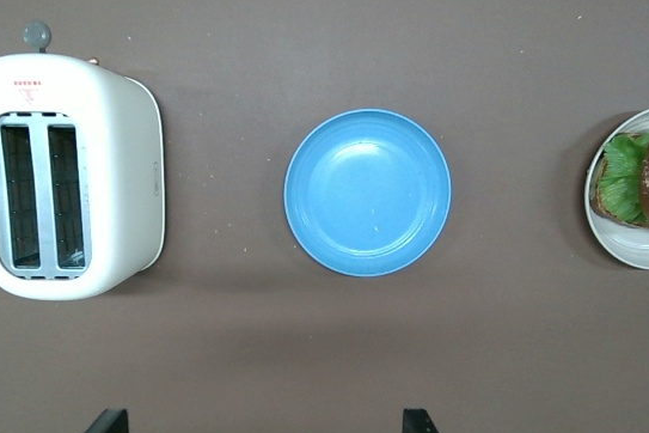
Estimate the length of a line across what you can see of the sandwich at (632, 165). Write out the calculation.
True span ≈ 11.0 cm
Edge pixels: (632, 133), (632, 226)
Apparent span = 226 - 133 = 93 px
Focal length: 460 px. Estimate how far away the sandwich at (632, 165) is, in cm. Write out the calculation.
Depth = focal length × true span / apparent span = 460 × 11.0 / 93 = 54.4 cm
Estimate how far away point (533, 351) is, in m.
0.60
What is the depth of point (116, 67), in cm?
54.5
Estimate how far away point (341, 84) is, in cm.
54.9
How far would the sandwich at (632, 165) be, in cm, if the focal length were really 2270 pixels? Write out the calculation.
Depth = focal length × true span / apparent span = 2270 × 11.0 / 93 = 268.5 cm
